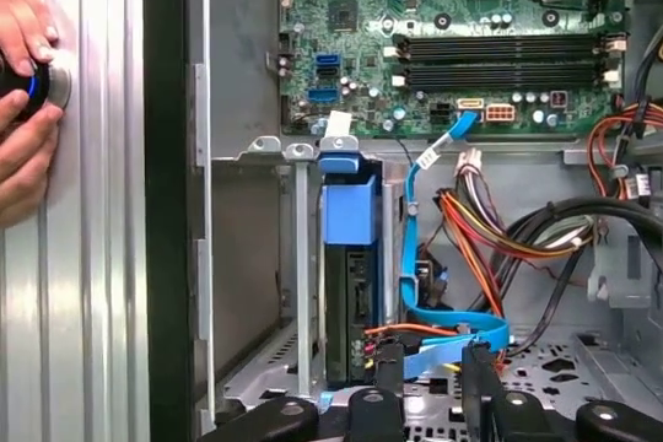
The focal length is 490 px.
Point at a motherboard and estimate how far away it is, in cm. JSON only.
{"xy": [421, 16], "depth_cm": 35.0}
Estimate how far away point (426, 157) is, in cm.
30.3
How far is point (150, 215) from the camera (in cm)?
20.8
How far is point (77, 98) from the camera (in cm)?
40.2
